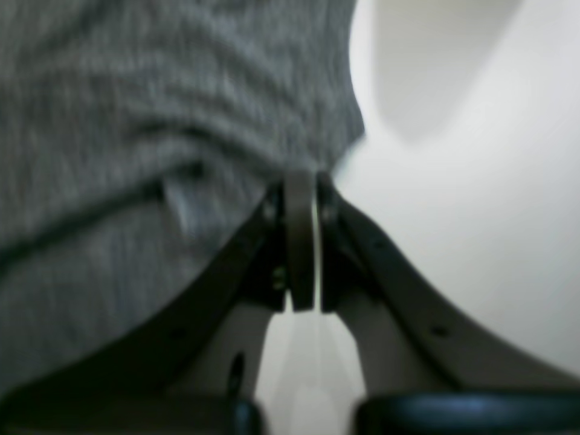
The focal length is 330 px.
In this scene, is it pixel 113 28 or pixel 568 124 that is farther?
pixel 568 124

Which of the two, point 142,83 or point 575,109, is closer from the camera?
point 142,83

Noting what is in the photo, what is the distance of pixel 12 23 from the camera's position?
0.182 meters

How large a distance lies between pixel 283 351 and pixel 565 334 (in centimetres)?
22.6

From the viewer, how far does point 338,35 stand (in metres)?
0.210

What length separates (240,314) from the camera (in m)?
0.072

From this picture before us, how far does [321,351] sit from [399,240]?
8.6 cm

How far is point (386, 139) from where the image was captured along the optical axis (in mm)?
214

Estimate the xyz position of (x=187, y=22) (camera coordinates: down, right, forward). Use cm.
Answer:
(-11.2, -5.8, 19.4)

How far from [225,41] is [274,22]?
1.37 inches

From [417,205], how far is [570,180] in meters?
0.140

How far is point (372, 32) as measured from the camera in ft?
0.702

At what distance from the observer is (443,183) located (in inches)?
8.73

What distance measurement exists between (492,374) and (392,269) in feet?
0.096

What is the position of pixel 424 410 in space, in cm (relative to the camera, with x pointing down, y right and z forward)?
(2.2, 1.6, 3.7)

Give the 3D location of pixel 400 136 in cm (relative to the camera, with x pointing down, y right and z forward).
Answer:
(-5.4, 7.4, 21.6)

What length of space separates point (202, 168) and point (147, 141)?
0.102ft

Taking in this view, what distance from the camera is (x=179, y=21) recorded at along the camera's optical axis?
19.4 cm

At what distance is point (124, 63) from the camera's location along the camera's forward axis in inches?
7.10

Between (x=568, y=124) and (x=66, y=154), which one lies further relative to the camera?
(x=568, y=124)

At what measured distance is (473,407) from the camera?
1.43 inches
